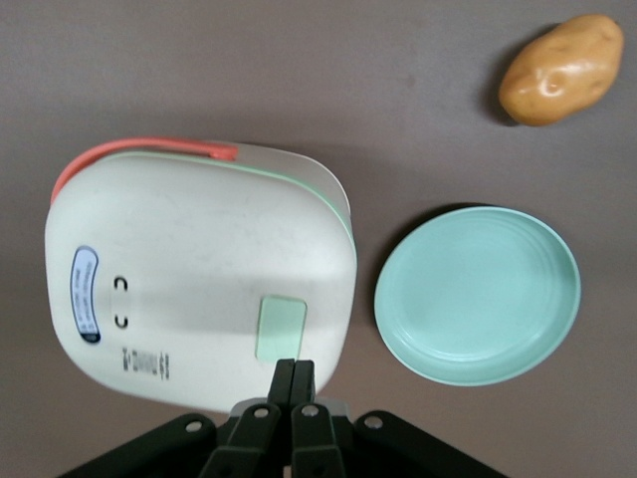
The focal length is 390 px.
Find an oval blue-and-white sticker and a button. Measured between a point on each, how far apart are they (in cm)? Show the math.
Oval blue-and-white sticker: pixel (86, 295), depth ≈ 21.9 cm
Button: pixel (280, 330), depth ≈ 21.8 cm
Difference in the image plane ≈ 11.3 cm
Depth difference = 21.9 - 21.8 = 0.1 cm
Distance = √(difference in the image plane² + depth difference²) = √(11.3² + 0.1²) = 11.3 cm
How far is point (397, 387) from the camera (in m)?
0.445
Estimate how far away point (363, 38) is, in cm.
33.3
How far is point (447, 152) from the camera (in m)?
0.359
